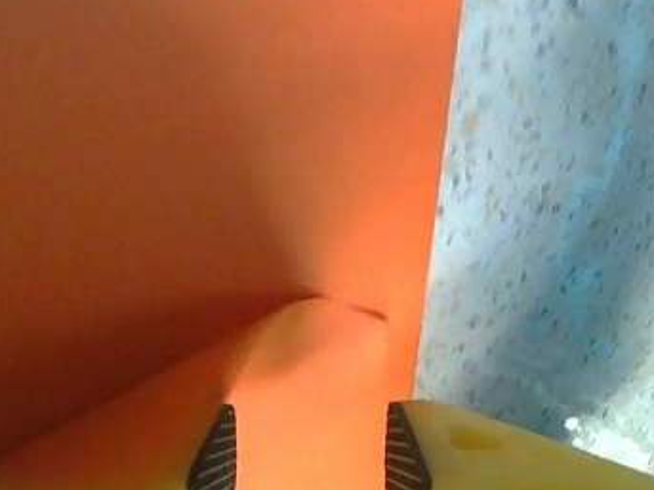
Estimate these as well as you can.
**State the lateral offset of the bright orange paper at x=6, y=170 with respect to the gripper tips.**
Left 2.6 centimeters

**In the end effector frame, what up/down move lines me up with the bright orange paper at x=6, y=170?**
Up 4.4 centimeters

